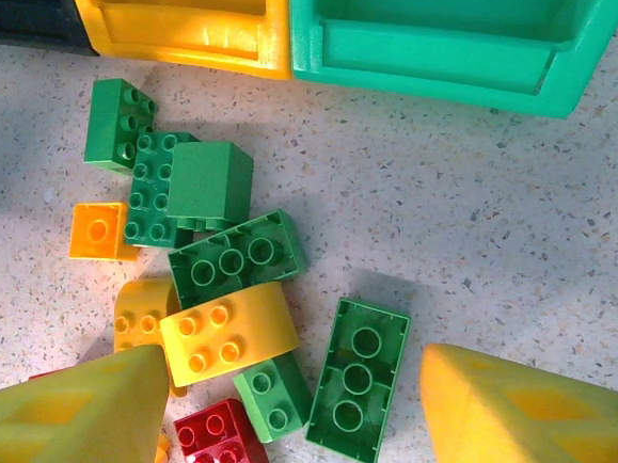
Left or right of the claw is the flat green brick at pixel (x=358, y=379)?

right

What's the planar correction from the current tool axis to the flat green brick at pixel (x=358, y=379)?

1.2 inches right / 3.0 inches down

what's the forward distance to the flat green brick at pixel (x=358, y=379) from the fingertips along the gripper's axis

about 2.5 inches

